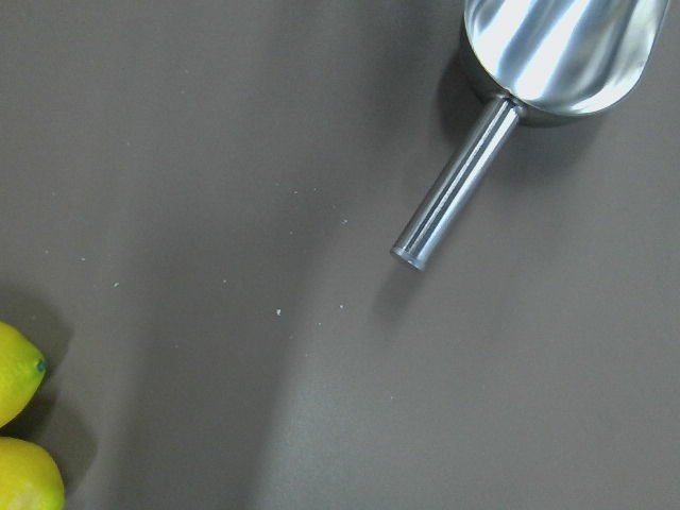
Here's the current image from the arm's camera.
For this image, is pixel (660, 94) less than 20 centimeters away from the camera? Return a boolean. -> false
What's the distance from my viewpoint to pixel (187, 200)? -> I'd estimate 28.9 centimeters.
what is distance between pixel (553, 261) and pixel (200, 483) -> Approximately 24.6 centimeters.
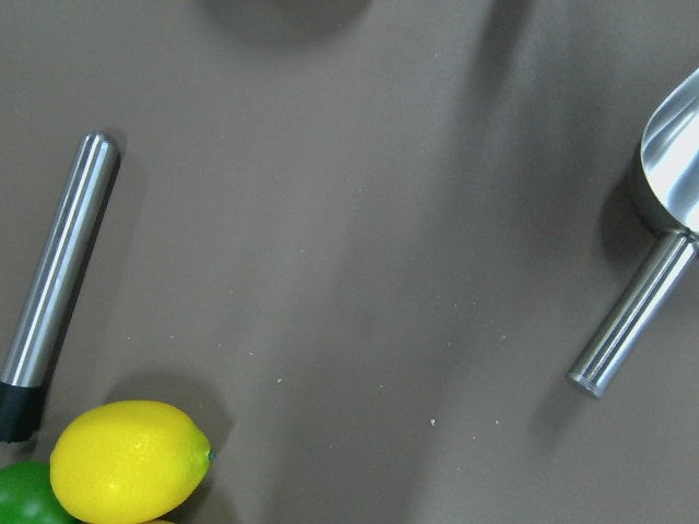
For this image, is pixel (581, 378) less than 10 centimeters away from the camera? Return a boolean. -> false
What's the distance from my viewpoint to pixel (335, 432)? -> I'd estimate 30.8 centimeters.
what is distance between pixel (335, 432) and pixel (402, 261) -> Approximately 11.3 centimeters.
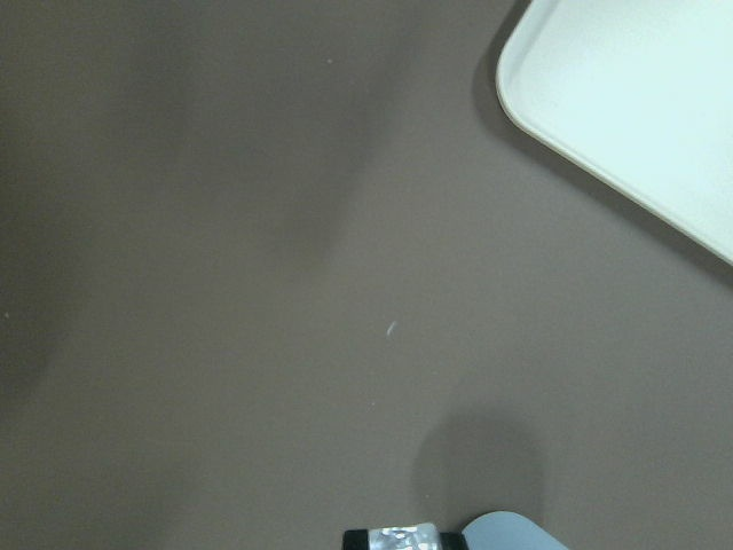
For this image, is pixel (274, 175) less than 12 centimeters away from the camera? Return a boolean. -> false
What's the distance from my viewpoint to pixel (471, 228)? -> I'd estimate 30.1 centimeters.
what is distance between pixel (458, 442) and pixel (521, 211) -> Approximately 13.7 centimeters.
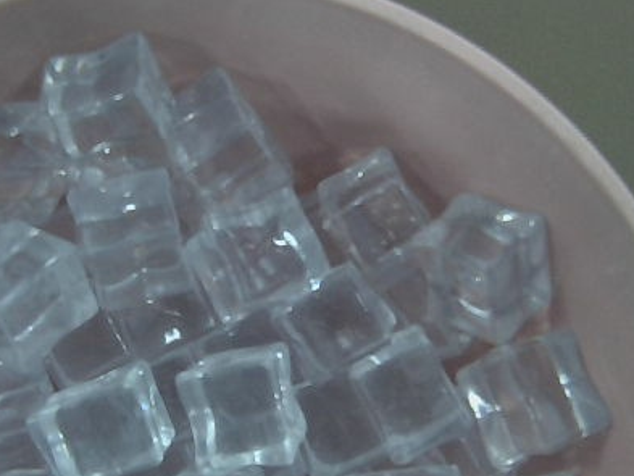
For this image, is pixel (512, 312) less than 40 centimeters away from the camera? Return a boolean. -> true
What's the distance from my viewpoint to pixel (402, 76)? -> I'd estimate 15.6 centimeters.
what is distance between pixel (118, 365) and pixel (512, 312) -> Approximately 8.8 centimeters.
